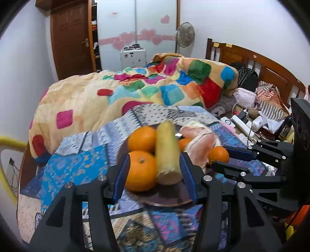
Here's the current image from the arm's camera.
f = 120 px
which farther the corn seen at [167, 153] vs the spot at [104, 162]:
spot at [104, 162]
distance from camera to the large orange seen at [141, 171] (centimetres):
15.4
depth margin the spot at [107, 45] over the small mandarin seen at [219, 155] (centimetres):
131.7
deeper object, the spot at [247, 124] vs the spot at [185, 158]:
spot at [247, 124]
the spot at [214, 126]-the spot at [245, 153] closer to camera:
spot at [245, 153]
